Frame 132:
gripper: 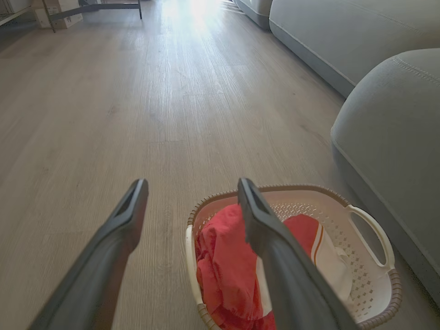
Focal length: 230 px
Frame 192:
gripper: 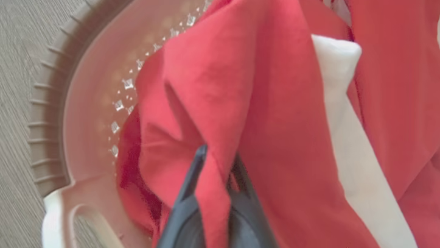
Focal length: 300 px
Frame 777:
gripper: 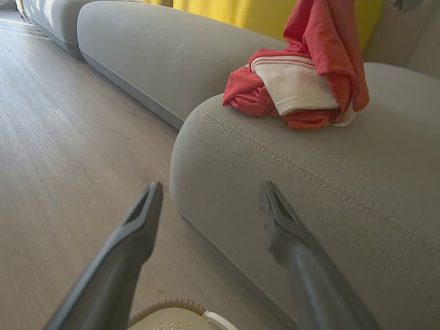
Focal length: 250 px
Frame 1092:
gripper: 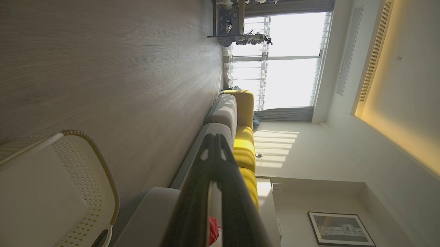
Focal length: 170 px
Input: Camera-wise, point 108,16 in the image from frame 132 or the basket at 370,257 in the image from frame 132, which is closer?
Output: The basket at 370,257 in the image from frame 132.
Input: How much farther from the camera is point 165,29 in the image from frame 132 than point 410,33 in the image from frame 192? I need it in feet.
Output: 5 ft.
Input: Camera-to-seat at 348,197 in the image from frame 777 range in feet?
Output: 1 ft.
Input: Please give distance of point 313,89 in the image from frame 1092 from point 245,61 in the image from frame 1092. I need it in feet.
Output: 6 ft.
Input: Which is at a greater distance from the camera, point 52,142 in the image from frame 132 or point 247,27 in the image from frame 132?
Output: Point 247,27 in the image from frame 132.
